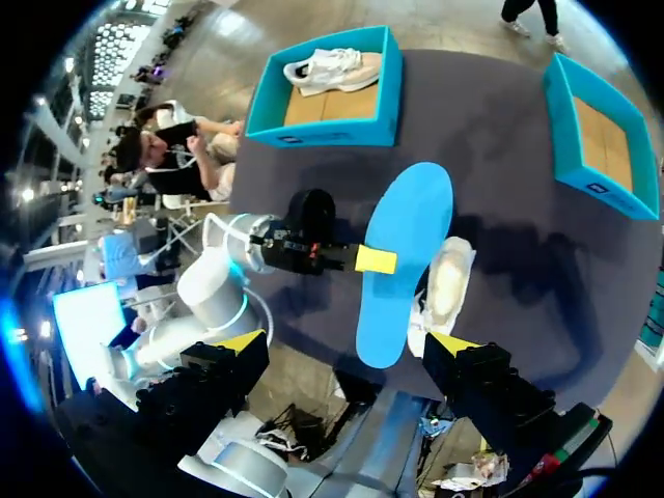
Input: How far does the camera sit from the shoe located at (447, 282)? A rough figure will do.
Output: It's 39 cm away.
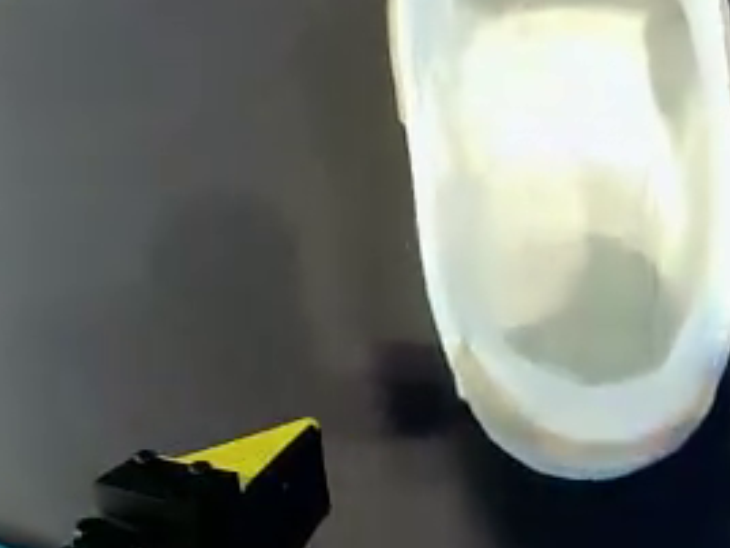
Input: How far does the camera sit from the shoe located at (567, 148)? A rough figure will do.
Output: It's 20 cm away.
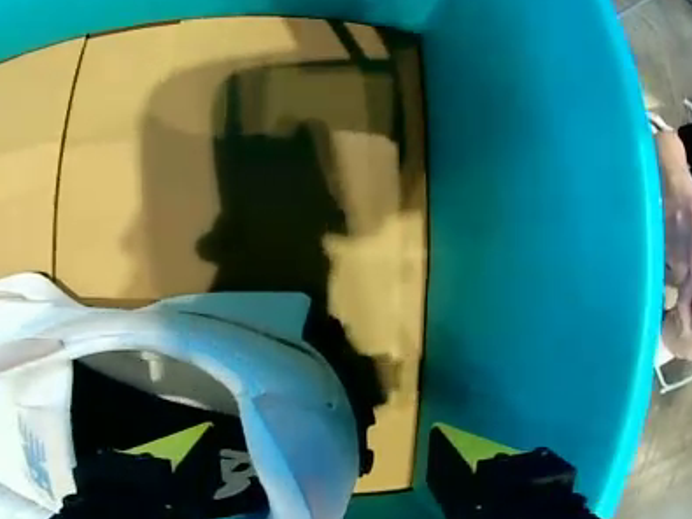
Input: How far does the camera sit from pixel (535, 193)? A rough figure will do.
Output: It's 11 cm away.
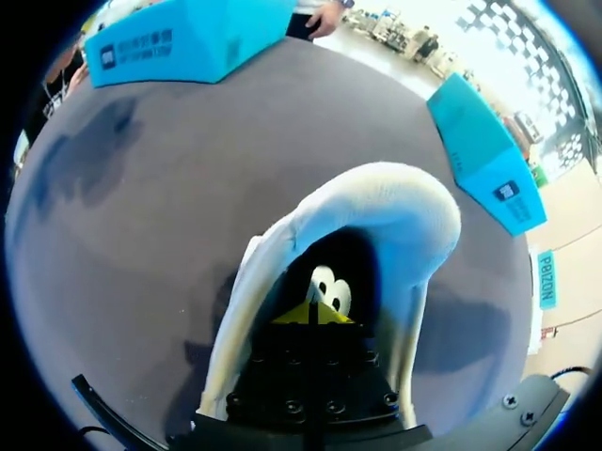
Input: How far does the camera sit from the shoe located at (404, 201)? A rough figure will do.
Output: It's 4 cm away.
